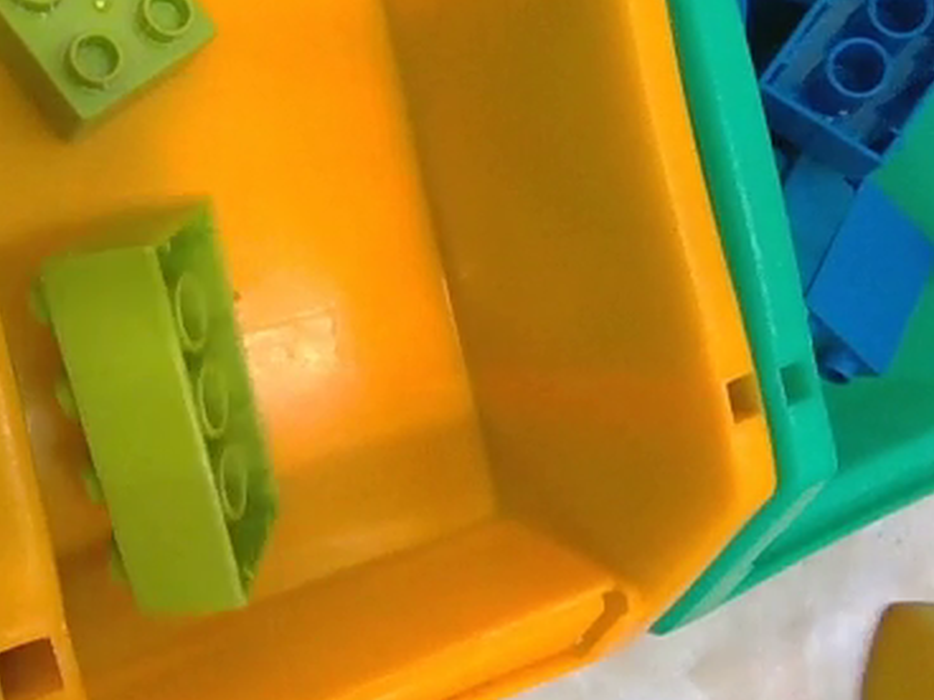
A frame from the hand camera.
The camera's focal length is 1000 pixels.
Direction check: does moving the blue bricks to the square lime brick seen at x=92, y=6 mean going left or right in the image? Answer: left
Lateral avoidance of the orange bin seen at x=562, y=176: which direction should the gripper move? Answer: left
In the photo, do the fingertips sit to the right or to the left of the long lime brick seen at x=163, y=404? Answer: right
